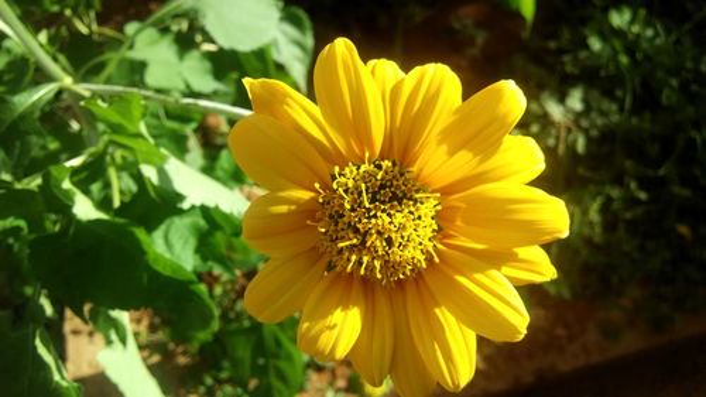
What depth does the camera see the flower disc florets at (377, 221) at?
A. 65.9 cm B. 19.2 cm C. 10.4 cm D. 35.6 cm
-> D.
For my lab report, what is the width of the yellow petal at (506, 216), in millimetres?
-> 15 mm
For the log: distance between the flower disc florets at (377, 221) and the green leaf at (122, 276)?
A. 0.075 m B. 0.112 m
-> A.
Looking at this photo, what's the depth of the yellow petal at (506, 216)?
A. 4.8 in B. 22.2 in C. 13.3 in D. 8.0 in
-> C.
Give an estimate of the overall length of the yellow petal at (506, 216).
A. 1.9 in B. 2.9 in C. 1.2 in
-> C.
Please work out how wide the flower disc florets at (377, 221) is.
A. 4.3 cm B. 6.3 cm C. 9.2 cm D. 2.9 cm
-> D.
